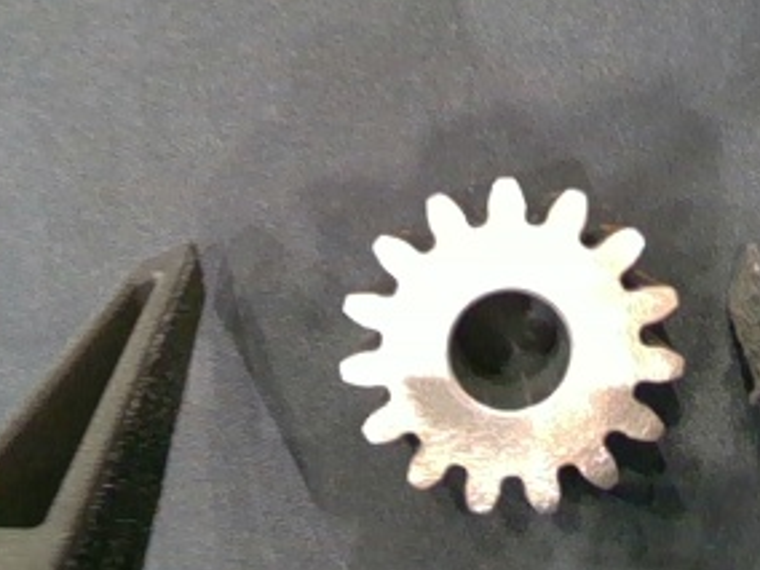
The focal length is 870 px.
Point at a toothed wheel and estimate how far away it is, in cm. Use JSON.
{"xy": [509, 365], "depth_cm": 12.9}
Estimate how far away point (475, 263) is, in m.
0.114
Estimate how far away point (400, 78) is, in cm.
13.2
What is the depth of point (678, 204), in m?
0.130
